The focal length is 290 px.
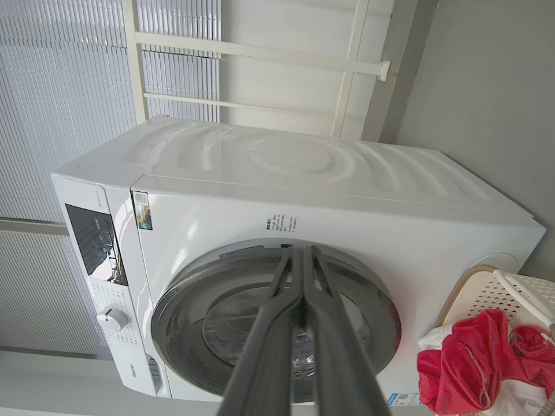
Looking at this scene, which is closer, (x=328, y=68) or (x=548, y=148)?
(x=548, y=148)

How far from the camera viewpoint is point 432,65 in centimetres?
88.0

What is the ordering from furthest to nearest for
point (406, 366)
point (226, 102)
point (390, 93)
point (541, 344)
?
point (226, 102), point (390, 93), point (406, 366), point (541, 344)

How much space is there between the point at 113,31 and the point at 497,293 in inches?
60.02

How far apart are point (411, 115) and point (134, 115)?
1.173m

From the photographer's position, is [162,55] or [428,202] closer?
[428,202]

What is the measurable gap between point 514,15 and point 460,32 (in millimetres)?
208

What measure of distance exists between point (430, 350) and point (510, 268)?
8.18 inches

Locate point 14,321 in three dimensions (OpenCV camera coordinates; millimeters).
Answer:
(-1833, 791, 1998)

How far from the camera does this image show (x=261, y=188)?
46.3cm

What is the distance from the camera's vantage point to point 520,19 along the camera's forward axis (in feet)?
1.743

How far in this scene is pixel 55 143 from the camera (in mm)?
1391

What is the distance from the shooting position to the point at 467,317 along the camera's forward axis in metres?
0.504

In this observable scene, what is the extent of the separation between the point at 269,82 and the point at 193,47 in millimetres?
317

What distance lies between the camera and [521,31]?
1.736 feet

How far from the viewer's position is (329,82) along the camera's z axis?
117.5 centimetres

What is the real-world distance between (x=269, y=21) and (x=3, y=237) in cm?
185.9

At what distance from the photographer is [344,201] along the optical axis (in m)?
0.450

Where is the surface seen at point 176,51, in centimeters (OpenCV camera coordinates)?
(-41.0, -63.5, 115.9)

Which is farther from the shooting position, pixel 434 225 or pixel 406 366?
pixel 406 366

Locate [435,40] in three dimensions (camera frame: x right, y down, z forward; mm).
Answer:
(505, -538, 871)

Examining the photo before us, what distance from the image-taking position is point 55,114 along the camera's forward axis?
1328mm

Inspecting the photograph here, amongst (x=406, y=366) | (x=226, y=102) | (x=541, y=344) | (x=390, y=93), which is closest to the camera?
(x=541, y=344)
